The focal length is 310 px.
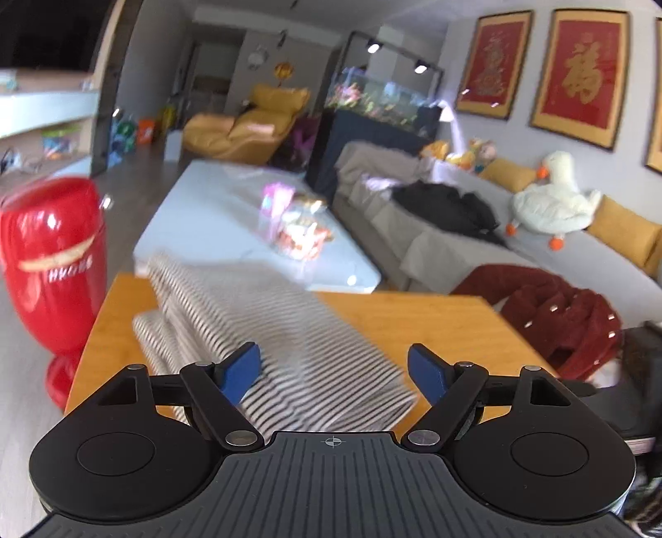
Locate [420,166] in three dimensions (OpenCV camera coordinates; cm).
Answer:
(71.1, -86.2, 232.0)

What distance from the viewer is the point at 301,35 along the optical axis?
438.9 cm

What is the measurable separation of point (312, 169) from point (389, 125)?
0.773 metres

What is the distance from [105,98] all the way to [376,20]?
3.559 metres

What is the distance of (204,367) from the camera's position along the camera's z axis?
0.334ft

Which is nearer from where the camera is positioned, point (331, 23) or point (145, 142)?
point (145, 142)

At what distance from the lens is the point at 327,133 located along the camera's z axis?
233.7 centimetres

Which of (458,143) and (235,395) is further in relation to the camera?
(458,143)

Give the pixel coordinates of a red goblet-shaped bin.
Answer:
(49,269)

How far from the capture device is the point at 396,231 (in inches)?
60.79

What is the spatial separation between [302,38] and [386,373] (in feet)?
19.979

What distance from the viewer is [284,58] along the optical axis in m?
4.795

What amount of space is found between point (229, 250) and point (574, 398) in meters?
0.707

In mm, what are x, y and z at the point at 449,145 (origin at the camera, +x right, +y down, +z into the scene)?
(1023, -1118, 2404)

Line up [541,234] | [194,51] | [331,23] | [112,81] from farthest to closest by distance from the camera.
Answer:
[194,51]
[331,23]
[112,81]
[541,234]

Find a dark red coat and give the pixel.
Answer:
(550,306)

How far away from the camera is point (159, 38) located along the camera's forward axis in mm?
2543

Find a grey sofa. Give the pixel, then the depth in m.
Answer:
(454, 239), 1.281 m

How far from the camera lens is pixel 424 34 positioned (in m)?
2.876

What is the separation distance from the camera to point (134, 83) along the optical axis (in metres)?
2.462
